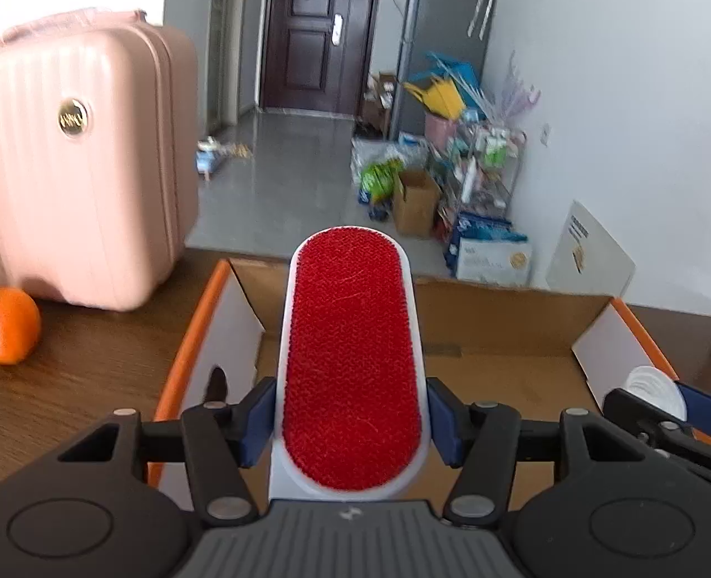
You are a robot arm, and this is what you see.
Can you tell how far the spot at pixel (664, 280) is from the camera, in cm? Tell me briefly.
Roughly 79.9 centimetres from the viewpoint.
Which one is less deep in the scene, the spot at pixel (495, 29) or the spot at pixel (596, 231)? Tell me briefly.
The spot at pixel (596, 231) is closer to the camera.
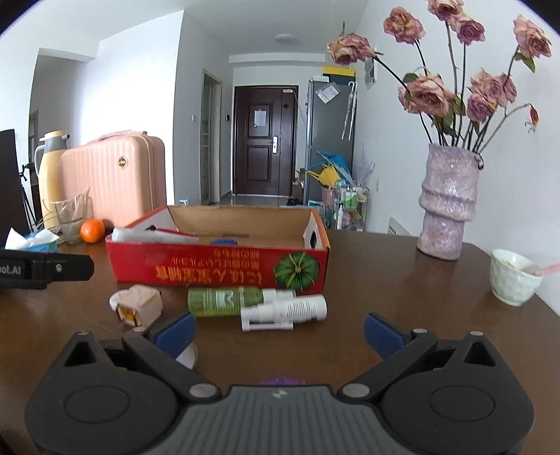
Can you tell how far the spot at pixel (118, 114) is from the camera, in cm? Tell me briefly.
Roughly 236.6 centimetres from the viewpoint.
Which one is less deep in the scene, the spot at pixel (130, 238) or the spot at pixel (194, 384)? Tell me briefly.
The spot at pixel (194, 384) is closer to the camera.
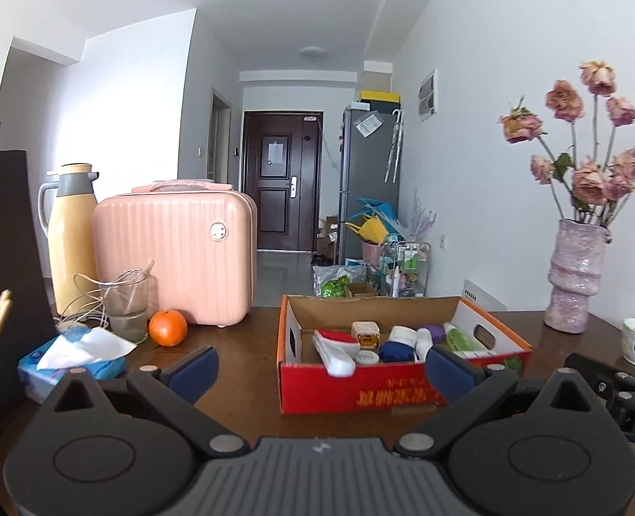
Can you tell how far the spot at pixel (522, 267) is from the camera, in cm? Tell me briefly.
Roughly 108.0 centimetres from the viewpoint.
Which one is less deep in the scene, the spot at pixel (519, 261) or the spot at pixel (168, 140)? Tell me briefly.
The spot at pixel (519, 261) is closer to the camera.
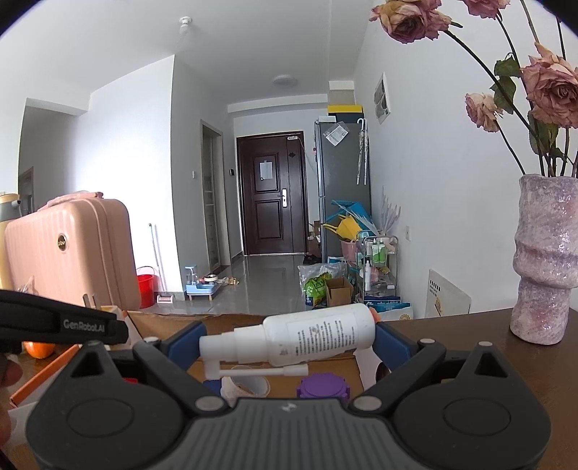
Can you tell how far the spot at pixel (216, 88) is from the camera, in cm? Tell me briefly.
Roughly 322.4 centimetres from the viewpoint.
Which one is less deep in the scene, the spot at pixel (184, 153) or the spot at pixel (363, 402)? Tell me briefly.
The spot at pixel (363, 402) is closer to the camera.
